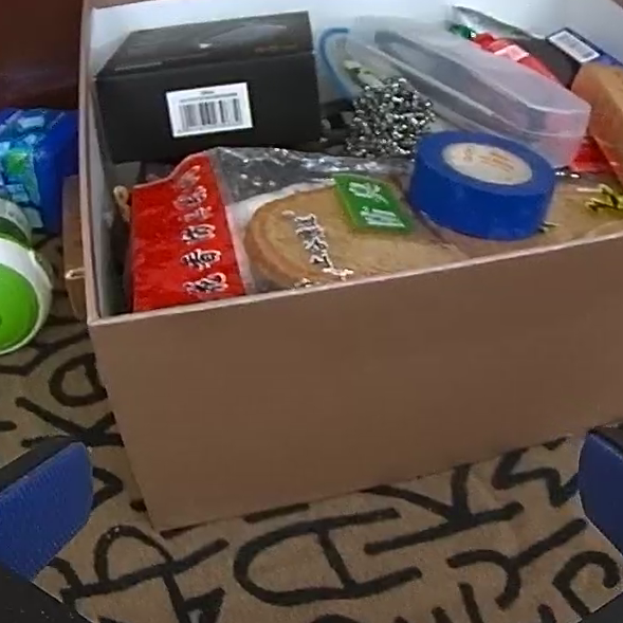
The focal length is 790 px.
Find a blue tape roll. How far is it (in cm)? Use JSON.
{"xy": [481, 184], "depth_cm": 29.5}
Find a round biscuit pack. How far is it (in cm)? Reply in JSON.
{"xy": [307, 242], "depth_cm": 26.9}
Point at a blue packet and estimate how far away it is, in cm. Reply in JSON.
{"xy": [21, 158], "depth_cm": 39.8}
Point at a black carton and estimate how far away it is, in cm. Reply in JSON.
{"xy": [206, 84], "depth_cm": 34.8}
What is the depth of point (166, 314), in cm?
21.7
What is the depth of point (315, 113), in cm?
35.7
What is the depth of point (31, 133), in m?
0.409
